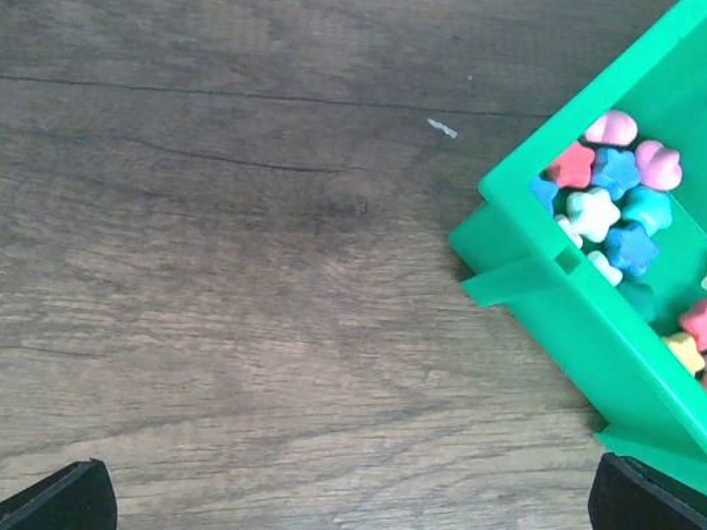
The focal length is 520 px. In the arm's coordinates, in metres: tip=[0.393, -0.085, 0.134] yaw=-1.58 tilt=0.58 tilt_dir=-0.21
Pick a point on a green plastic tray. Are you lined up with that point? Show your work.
Green plastic tray: at (693, 78)
Spot straight below the gripper: (315, 422)
Error right in the image ≈ 0.146 m
Error up in the image ≈ 0.133 m
Image right, in the arm's axes = (cos(yaw), sin(yaw)) = (cos(-1.58), sin(-1.58)) = (-0.009, -1.000)
Image up, in the arm's axes = (-sin(yaw), cos(yaw)) = (1.000, -0.009)
Move = error right × image right + error up × image up = 0.146 × (-0.009, -1.000) + 0.133 × (1.000, -0.009) = (0.132, -0.147) m
Target = tip + move = (0.393, -0.085) + (0.132, -0.147) = (0.525, -0.232) m
Distance to move = √(0.132² + (-0.147)²) = 0.198 m
Lined up (within 0.02 m)? 0.198 ≥ 0.02, so no
